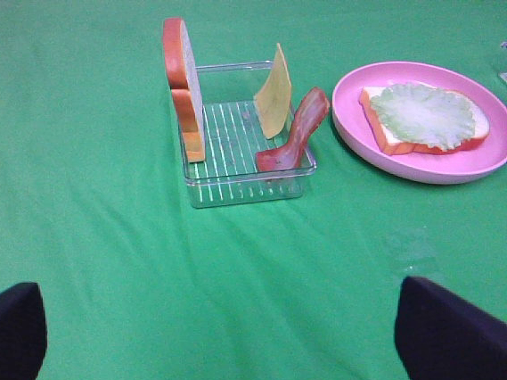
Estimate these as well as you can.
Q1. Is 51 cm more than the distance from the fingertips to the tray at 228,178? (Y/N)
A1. Y

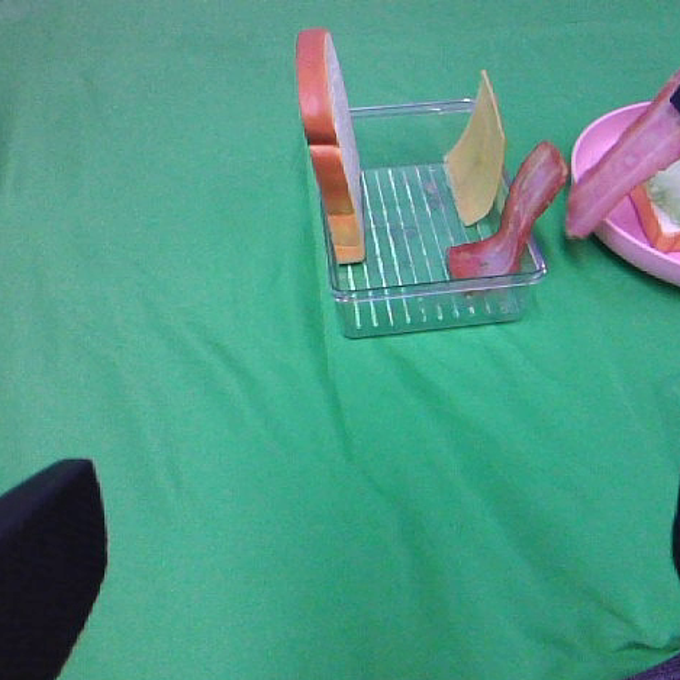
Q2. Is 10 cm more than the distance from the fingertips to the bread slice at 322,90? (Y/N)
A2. N

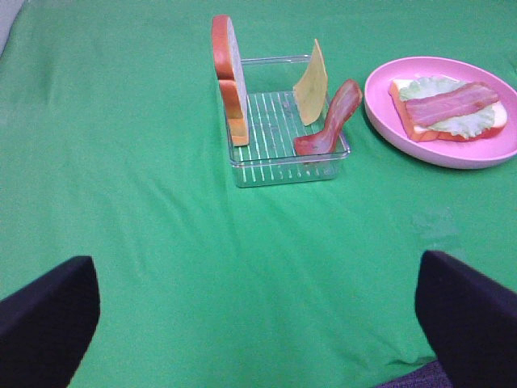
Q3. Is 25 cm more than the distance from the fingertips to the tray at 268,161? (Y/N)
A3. N

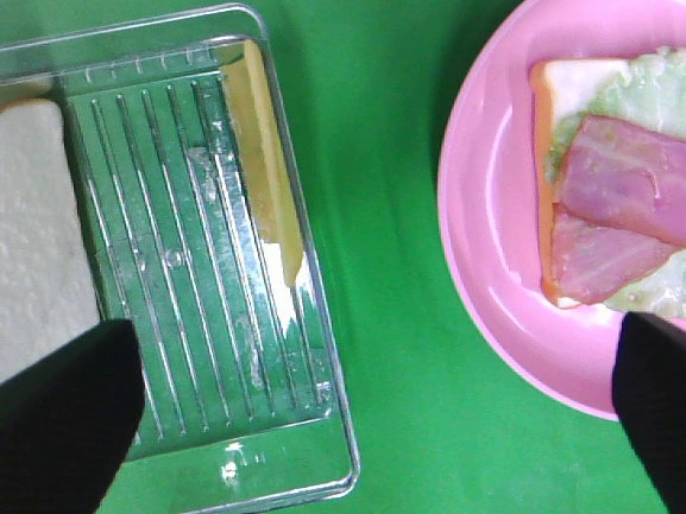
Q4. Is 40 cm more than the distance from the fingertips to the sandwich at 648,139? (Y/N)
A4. Y

